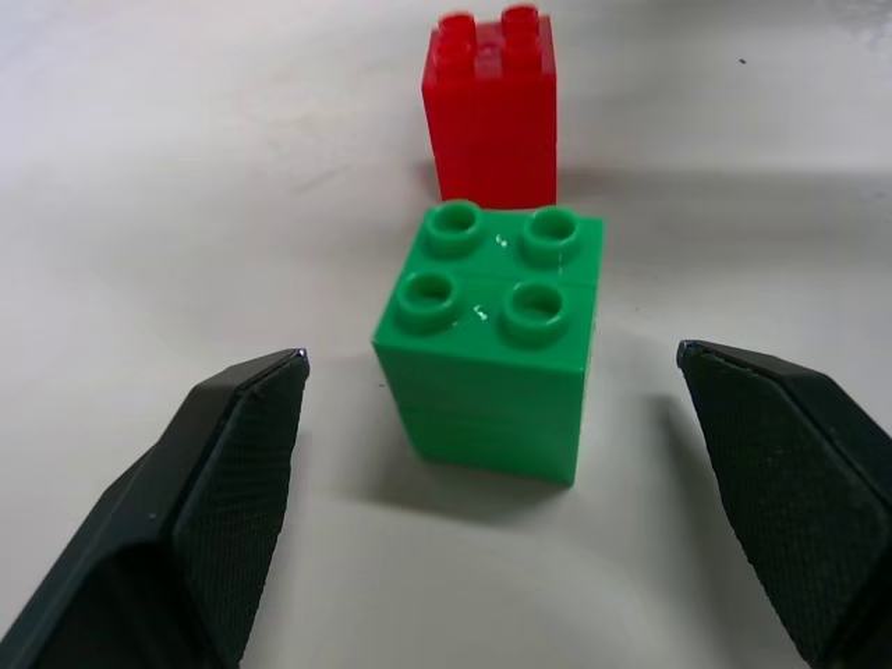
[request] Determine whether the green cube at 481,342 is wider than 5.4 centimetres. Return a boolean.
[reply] false
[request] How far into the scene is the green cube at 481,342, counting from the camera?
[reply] 8.5 centimetres
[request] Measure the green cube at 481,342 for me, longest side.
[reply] 4.8 centimetres
